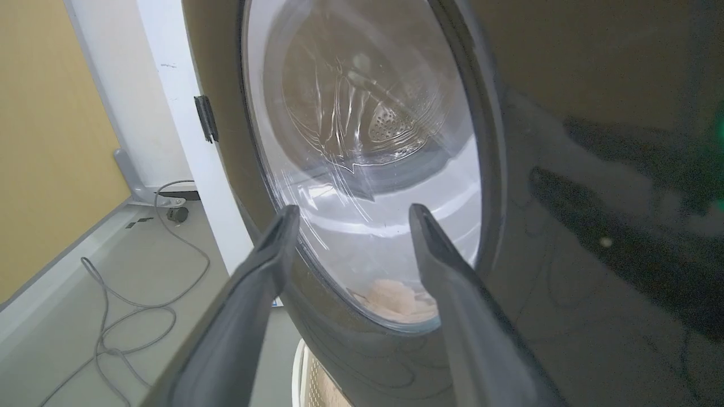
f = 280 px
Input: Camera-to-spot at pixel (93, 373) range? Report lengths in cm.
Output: 54.0 centimetres
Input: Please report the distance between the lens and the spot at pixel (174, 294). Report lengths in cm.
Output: 71.3 centimetres
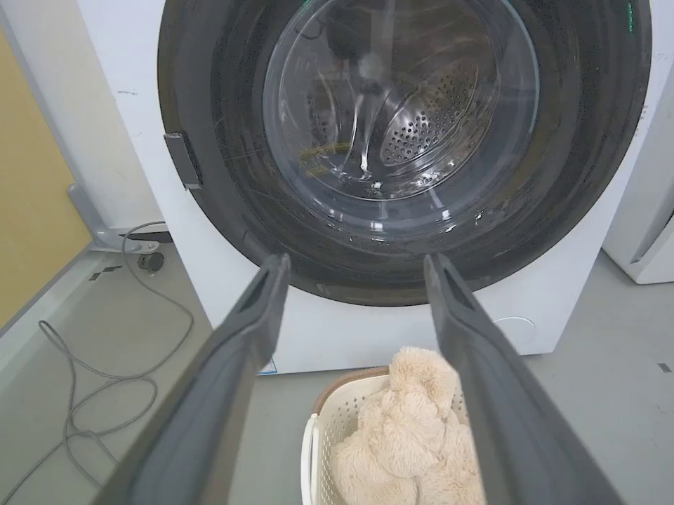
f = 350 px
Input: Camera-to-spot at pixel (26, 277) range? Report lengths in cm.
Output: 85.4 centimetres
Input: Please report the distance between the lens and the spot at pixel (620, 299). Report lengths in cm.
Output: 73.6 centimetres
